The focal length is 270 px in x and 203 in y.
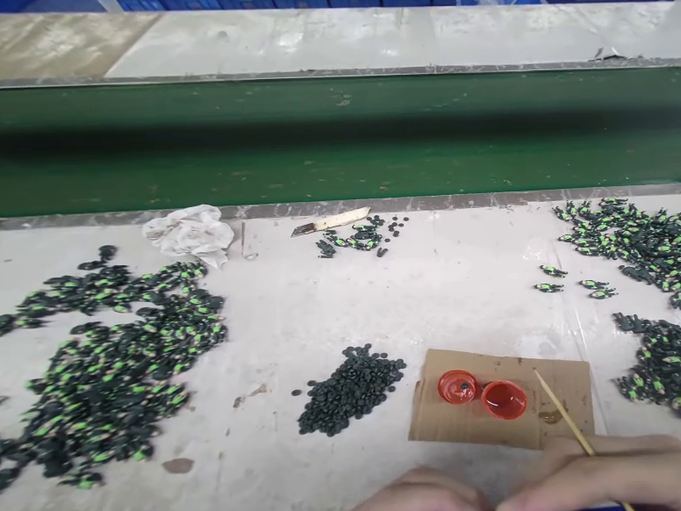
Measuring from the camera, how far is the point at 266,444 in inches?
10.57

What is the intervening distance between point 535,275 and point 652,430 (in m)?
0.217

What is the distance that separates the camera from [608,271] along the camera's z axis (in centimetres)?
23.5

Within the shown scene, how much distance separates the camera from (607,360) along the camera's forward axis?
0.192 m

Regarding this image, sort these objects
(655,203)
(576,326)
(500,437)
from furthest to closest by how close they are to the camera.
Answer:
(655,203) → (576,326) → (500,437)

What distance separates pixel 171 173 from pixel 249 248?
0.241 m

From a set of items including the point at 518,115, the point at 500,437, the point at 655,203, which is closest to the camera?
the point at 500,437

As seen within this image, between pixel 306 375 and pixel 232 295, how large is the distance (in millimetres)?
150

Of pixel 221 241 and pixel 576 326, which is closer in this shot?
pixel 576 326

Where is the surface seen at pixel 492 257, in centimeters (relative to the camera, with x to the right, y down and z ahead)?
(17.7, 0.1, 29.1)

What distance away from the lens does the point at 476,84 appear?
493 mm

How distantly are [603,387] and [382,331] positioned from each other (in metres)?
0.232

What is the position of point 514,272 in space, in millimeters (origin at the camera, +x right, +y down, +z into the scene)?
(196, 24, 272)

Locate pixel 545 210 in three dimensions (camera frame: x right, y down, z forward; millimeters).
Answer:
(262, -82, 300)

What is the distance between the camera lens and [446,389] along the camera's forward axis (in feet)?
0.684

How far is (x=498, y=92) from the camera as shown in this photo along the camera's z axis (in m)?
0.465

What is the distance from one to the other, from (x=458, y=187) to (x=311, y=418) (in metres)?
0.396

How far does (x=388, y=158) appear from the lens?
440 mm

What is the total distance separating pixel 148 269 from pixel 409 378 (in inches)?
13.71

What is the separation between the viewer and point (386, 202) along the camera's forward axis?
0.386m

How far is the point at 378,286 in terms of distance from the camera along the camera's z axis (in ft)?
1.044

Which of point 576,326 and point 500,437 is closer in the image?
point 500,437

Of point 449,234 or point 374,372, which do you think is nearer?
point 374,372
